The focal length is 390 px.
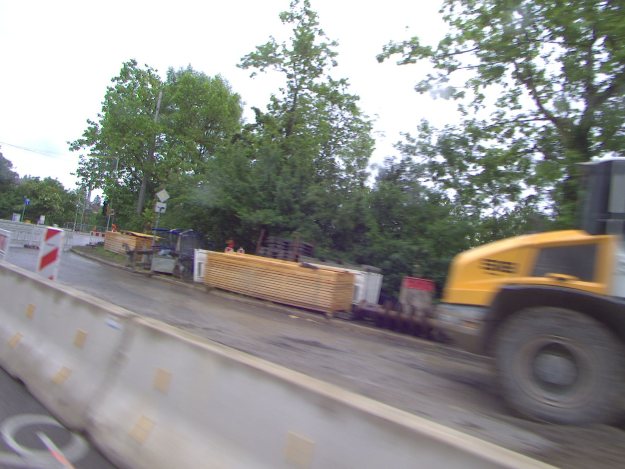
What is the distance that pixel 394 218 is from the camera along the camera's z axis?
14.8 m

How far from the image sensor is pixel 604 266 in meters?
4.23

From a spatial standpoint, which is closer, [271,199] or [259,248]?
[259,248]

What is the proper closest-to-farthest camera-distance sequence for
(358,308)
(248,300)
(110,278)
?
1. (358,308)
2. (248,300)
3. (110,278)

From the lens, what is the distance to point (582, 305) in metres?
4.41

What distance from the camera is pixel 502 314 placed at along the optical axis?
4.79 meters

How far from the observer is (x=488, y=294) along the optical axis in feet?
15.0

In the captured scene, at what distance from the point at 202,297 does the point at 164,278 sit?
245 cm

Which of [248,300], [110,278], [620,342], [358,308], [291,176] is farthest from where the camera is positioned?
[291,176]

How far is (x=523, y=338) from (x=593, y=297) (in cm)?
83

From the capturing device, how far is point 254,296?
10.7 m

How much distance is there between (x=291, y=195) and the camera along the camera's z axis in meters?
13.3

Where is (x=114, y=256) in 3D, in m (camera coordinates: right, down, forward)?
(-9.54, 1.04, 19.21)

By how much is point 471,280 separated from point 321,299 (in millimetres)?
4972

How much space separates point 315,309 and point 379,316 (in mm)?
1692

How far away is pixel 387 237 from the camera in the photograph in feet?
51.6

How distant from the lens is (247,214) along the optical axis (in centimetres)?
1335

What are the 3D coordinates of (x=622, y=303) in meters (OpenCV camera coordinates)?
(3.37, 0.72, 3.99)

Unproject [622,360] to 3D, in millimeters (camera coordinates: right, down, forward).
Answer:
(3100, 1218, 3659)

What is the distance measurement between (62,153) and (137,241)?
11.2m

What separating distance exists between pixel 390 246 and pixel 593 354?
928cm

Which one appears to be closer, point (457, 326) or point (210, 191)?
point (457, 326)

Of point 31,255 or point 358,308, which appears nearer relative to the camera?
point 358,308
